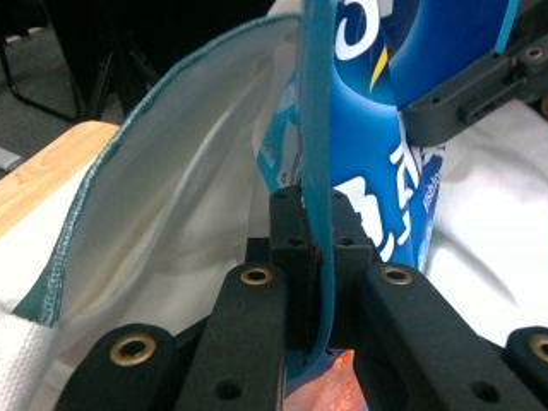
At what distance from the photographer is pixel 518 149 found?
0.225 metres

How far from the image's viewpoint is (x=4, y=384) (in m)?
0.068

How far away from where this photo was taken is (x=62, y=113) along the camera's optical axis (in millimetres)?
1436

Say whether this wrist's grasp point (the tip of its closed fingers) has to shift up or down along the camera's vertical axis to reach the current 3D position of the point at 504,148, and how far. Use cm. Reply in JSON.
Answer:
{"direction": "up", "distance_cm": 4.2}

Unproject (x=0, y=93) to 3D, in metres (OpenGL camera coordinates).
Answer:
(-1.161, 0.477, -1.544)

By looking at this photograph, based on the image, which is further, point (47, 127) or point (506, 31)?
point (47, 127)

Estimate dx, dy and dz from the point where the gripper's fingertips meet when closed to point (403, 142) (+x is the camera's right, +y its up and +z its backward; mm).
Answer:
(39, 30, -25)

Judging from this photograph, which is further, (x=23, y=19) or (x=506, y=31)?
(x=23, y=19)

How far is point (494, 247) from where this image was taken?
0.217 m

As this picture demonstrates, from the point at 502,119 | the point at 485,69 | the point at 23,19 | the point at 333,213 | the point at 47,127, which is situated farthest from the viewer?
the point at 23,19

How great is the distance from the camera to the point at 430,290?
0.069 m

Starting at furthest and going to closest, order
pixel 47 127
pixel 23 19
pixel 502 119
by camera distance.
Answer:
1. pixel 23 19
2. pixel 47 127
3. pixel 502 119

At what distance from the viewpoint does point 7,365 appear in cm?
6.9

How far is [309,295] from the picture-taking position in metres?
0.079

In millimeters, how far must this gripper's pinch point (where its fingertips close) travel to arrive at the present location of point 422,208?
63

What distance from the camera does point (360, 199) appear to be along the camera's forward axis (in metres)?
0.129

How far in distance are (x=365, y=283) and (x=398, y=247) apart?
0.234 feet

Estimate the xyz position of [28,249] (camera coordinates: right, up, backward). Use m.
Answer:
(-0.187, -0.033, -0.278)

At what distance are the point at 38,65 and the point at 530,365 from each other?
6.943 feet

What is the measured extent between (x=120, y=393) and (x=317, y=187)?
0.050m

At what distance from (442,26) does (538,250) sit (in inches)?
5.89

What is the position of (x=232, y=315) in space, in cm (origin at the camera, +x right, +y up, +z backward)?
(-0.7, -1.8, -6.2)

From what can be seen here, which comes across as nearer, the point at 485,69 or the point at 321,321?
the point at 321,321

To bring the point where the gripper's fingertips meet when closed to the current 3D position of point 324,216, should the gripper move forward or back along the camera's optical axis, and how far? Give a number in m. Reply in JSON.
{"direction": "back", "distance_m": 0.035}

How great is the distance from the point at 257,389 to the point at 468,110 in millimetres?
133

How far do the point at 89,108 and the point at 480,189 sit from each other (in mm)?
1290

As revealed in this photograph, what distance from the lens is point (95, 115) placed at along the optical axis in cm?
123.4
